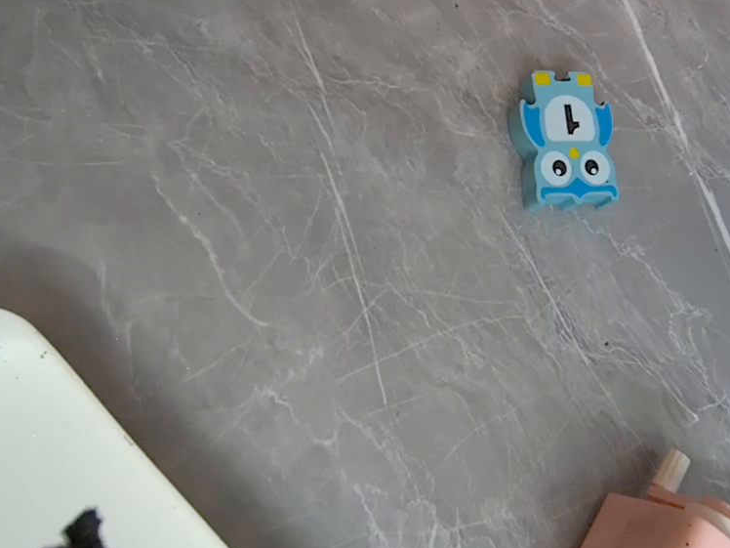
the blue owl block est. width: 0.054 meters
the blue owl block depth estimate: 0.349 meters
